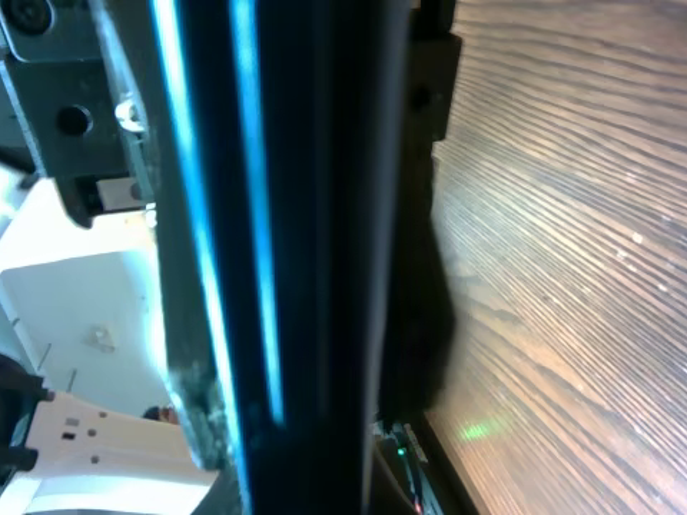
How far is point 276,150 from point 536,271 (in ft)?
0.71

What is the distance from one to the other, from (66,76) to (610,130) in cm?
17.5

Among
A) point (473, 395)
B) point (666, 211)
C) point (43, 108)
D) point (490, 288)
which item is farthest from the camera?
point (473, 395)

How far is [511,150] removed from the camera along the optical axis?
0.764 ft

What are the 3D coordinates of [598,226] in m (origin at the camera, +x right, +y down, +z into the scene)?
(0.101, -0.012, 0.187)

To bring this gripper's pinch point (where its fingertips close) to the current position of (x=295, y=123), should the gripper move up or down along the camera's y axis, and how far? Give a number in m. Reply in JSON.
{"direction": "up", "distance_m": 0.046}

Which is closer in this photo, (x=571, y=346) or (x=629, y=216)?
(x=629, y=216)

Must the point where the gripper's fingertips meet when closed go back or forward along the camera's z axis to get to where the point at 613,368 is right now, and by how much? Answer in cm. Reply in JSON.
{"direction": "forward", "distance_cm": 9.8}

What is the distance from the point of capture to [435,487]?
411 mm

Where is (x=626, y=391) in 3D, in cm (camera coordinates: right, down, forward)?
(11.3, 5.4, 18.9)

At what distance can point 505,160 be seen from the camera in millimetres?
239

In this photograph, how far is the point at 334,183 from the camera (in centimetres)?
4.3

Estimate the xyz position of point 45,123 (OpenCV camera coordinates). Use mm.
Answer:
(-69, -31, 104)

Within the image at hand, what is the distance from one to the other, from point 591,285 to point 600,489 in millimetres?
97

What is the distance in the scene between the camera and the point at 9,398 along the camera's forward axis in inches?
11.83

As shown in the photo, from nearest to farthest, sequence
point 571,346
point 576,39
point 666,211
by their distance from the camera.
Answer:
1. point 666,211
2. point 576,39
3. point 571,346

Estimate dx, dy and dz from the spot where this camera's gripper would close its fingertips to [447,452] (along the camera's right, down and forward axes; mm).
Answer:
(91, 130, 299)

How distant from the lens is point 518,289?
0.25 meters

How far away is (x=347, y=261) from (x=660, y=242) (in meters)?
0.16

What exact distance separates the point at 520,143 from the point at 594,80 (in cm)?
5.2

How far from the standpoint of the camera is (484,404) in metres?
0.31

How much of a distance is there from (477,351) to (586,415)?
0.10 metres

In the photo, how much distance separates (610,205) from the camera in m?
0.18

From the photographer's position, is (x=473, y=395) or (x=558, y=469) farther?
(x=473, y=395)

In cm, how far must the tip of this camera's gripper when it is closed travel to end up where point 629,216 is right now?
14.2

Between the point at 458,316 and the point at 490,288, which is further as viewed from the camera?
the point at 458,316

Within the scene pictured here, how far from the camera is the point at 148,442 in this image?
34.4 cm
